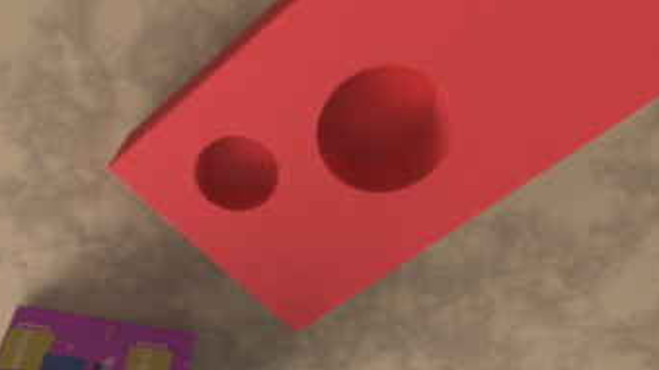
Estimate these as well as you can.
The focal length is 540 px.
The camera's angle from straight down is 29 deg.
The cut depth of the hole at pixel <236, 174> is 1.5 centimetres.
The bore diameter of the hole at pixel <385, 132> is 5.0 centimetres.
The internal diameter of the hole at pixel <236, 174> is 3.2 centimetres.
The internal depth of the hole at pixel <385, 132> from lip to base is 2.7 centimetres.
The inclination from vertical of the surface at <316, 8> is 90 deg.
